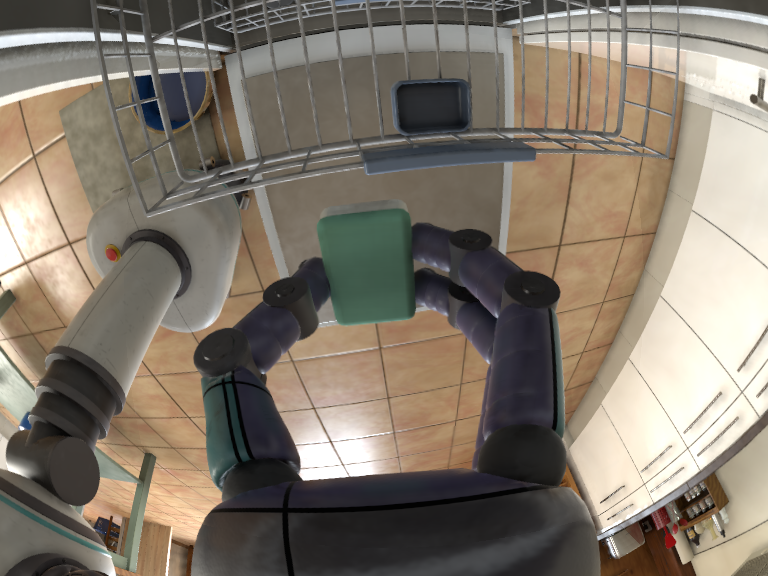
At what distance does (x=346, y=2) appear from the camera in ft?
1.203

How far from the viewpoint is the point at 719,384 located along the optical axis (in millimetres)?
718

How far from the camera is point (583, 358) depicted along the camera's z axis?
4.976ft

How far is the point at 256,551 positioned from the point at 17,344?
7.204ft

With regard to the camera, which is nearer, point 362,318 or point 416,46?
point 362,318

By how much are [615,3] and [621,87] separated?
12.7 cm

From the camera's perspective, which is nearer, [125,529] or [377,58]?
[377,58]

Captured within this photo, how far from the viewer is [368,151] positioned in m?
0.260

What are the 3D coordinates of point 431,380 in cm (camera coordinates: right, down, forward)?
(20.7, 40.4, 139.8)

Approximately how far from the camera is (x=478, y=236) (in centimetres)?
7.7

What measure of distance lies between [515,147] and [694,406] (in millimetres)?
1405

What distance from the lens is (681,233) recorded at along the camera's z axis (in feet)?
3.059

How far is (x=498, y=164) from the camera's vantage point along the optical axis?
2.275 feet

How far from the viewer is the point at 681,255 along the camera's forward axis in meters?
0.896

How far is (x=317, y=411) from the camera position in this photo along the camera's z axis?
56.57 inches

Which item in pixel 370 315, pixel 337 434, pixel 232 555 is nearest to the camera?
pixel 232 555

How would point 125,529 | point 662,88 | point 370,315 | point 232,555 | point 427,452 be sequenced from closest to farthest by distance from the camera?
1. point 232,555
2. point 370,315
3. point 662,88
4. point 427,452
5. point 125,529

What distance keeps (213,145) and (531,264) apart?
1066 mm

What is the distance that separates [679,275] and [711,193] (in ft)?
1.166

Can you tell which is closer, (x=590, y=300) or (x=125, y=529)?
(x=590, y=300)

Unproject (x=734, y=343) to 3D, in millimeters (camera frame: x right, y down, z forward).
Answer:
(1194, 189, 658)

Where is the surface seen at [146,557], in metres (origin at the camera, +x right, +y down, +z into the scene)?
(-3.115, 3.534, 2.484)

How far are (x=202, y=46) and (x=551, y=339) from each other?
59.9 centimetres
